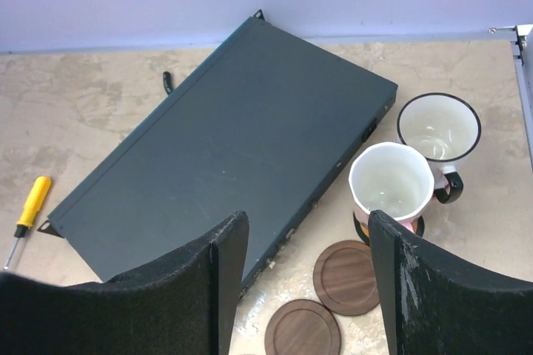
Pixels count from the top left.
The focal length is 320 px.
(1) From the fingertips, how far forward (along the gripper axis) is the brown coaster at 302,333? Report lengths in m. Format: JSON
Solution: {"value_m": 0.015}
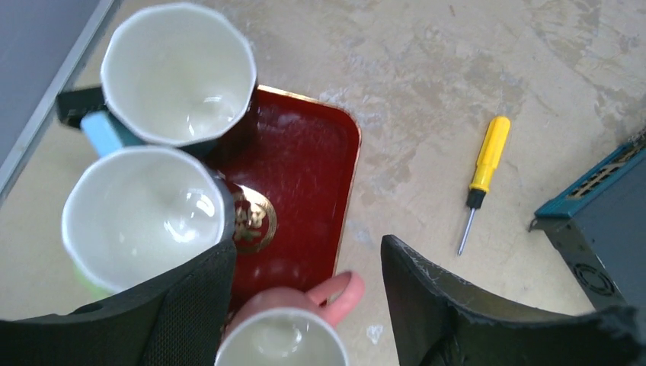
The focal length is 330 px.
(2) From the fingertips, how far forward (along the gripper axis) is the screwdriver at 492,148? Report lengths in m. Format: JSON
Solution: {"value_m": 0.163}
